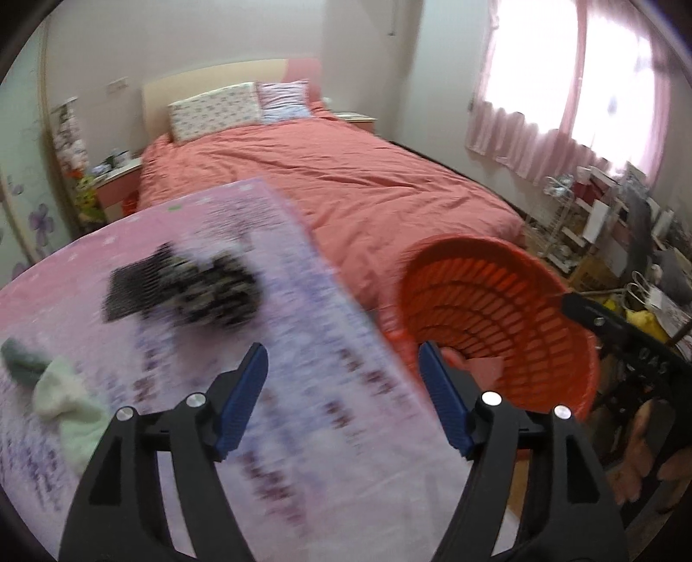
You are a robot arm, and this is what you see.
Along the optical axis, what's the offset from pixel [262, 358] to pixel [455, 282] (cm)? 26.0 centimeters
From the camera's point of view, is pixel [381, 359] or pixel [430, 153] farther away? pixel [430, 153]
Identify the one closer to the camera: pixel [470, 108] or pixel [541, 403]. pixel [541, 403]
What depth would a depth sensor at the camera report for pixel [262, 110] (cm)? 168.7 centimeters
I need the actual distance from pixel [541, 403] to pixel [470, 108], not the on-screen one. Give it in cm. 270.2 centimeters
